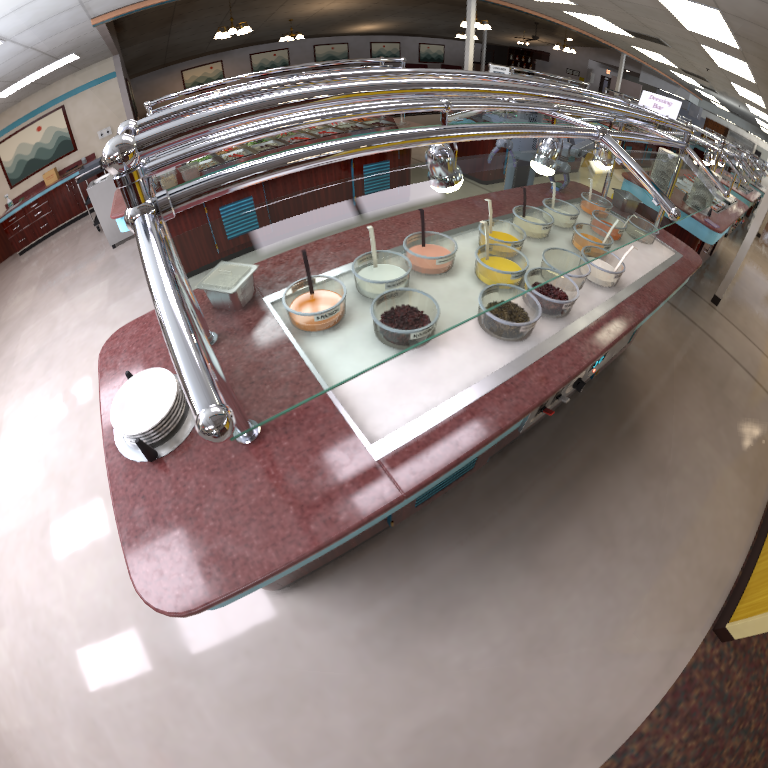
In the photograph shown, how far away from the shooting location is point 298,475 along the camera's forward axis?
2.633ft

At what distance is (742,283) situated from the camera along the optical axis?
2996 mm

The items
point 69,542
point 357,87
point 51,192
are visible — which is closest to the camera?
point 357,87

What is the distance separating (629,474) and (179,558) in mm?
2022

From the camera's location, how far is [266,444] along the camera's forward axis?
85.3cm

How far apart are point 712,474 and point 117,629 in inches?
131.81

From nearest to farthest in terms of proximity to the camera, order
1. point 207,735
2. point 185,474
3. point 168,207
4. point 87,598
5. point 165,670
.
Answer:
point 168,207, point 185,474, point 207,735, point 165,670, point 87,598

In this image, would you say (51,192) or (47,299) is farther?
(51,192)

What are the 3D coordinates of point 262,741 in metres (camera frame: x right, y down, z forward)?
(-0.485, 1.426, 0.920)

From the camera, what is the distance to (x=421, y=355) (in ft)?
3.421

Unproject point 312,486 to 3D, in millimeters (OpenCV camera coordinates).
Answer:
(-158, 227, 786)

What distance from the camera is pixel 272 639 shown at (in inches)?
48.02

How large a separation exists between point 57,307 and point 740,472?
6051 millimetres

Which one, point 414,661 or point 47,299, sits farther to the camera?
point 47,299

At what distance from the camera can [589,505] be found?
155.6cm

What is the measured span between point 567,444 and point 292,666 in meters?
1.691

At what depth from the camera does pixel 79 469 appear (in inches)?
65.79

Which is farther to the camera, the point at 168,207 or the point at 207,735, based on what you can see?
the point at 207,735

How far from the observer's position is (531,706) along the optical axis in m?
1.001

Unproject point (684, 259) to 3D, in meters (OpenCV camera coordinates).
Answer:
(1.663, -0.689, 1.486)

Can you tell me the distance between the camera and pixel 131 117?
4.202m

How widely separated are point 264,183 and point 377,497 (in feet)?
9.326

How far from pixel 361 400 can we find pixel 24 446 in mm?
2695
